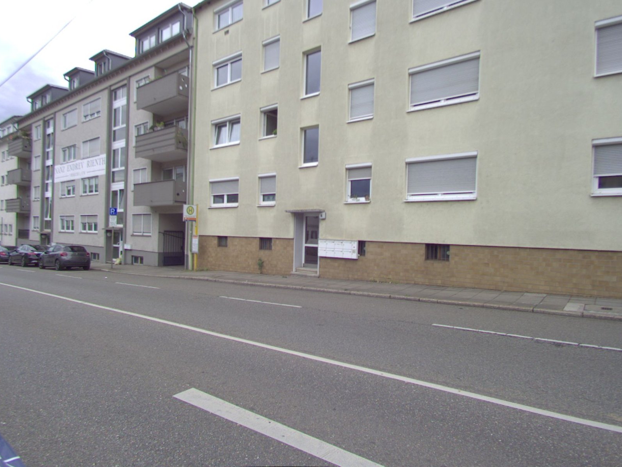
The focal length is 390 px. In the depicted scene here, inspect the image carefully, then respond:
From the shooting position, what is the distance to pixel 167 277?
17.6 m

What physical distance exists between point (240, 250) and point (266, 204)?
8.35 feet

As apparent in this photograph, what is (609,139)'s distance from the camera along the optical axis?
10.0 m

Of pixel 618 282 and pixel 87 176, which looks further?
pixel 87 176

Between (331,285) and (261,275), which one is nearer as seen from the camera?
(331,285)

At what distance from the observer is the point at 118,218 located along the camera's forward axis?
26.6 m

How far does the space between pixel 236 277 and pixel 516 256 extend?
34.2 feet

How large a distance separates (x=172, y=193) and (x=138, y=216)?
5.53 meters

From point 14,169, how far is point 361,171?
4104 centimetres

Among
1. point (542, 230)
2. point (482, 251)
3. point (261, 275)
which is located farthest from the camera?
point (261, 275)

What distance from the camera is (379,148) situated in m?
13.6

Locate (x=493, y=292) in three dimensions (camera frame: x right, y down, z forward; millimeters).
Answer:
(5062, 1601, 11108)

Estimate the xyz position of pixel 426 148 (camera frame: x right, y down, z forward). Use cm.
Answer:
(370, -264, 1268)

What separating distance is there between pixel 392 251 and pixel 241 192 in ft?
25.7

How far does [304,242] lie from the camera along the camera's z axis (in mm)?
16080

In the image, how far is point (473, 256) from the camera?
1183 centimetres

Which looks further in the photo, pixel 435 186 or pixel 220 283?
pixel 220 283

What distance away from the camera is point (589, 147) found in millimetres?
10206

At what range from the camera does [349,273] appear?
47.0 feet

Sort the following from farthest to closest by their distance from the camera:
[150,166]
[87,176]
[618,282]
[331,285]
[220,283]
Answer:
[87,176]
[150,166]
[220,283]
[331,285]
[618,282]

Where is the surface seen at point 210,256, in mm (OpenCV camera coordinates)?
(-5034, 1124, 19150)

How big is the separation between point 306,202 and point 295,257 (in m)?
2.22

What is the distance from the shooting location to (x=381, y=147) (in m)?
13.6
